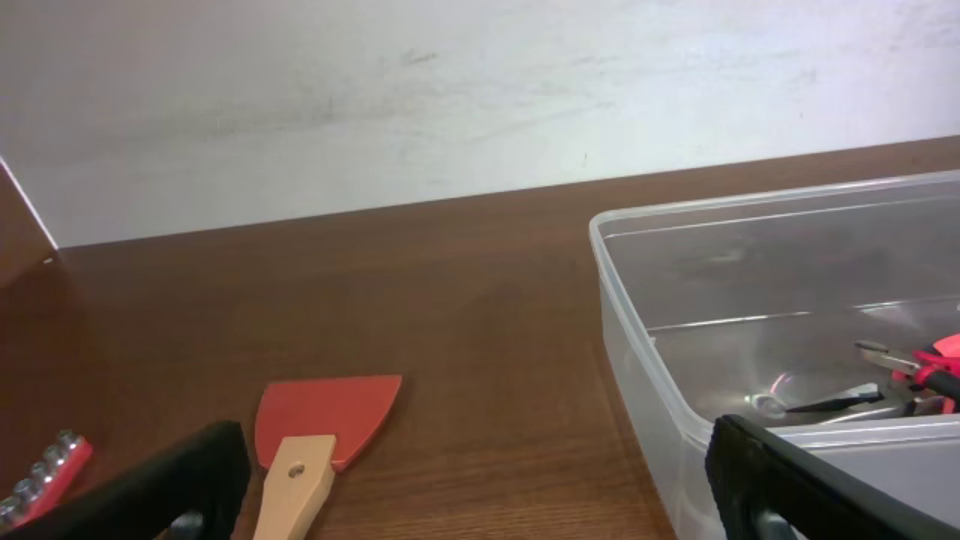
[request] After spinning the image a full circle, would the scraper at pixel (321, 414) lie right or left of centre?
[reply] left
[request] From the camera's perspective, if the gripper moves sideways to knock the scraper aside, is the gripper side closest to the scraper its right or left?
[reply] left
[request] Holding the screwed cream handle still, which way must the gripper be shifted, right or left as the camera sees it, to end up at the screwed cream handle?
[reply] left
